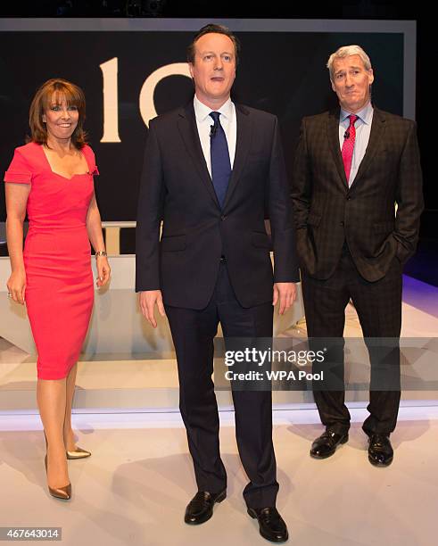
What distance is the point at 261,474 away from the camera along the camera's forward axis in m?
2.53

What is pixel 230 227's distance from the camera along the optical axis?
241 centimetres

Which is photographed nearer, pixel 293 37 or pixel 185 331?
pixel 185 331

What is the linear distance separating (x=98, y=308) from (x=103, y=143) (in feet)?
9.25

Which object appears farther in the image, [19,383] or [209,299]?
[19,383]

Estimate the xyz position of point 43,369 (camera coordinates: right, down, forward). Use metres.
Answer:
(-0.72, 0.39, 2.85)

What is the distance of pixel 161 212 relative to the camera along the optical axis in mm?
2498

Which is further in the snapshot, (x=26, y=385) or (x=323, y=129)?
(x=26, y=385)

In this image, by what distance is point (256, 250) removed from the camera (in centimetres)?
248

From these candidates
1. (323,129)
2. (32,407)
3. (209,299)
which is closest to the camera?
(209,299)

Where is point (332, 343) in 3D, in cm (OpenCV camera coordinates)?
(53, 33, 329)

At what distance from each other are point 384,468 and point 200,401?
3.32ft

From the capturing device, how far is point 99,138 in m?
6.39

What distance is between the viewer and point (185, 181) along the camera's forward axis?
2.41 metres

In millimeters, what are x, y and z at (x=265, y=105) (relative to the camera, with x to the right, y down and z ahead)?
(423, -1525, 6371)

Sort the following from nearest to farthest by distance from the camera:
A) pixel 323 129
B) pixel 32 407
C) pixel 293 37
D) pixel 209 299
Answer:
pixel 209 299, pixel 323 129, pixel 32 407, pixel 293 37

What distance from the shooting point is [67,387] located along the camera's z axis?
10.1 ft

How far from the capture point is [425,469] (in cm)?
306

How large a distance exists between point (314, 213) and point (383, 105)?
11.7 feet

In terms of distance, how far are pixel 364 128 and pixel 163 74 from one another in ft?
11.8

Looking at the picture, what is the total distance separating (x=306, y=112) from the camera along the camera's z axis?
20.9 feet

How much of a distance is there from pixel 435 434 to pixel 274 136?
1851 mm

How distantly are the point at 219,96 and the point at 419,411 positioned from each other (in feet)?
7.22
